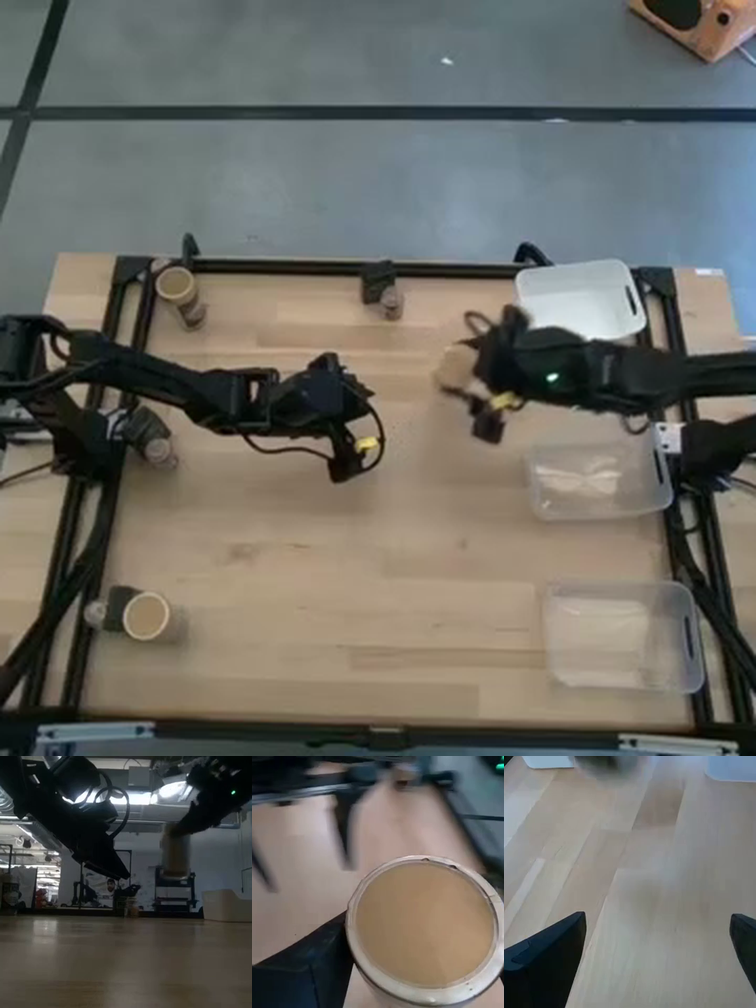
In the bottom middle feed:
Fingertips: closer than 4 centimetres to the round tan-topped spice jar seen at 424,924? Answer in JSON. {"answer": true}
